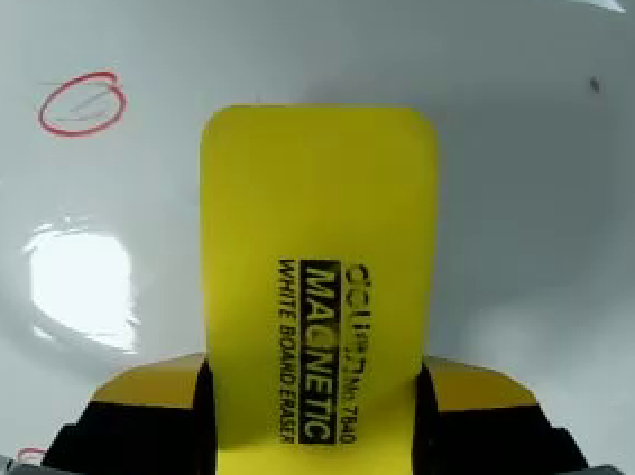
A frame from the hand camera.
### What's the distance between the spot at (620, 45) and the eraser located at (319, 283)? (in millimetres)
149 millimetres.

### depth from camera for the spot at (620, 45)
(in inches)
5.7 inches.

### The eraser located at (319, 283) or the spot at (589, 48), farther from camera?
The spot at (589, 48).

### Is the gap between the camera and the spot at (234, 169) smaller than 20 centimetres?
Yes.

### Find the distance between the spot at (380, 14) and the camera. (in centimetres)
14.3 centimetres.

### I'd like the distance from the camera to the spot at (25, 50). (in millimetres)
142 millimetres.

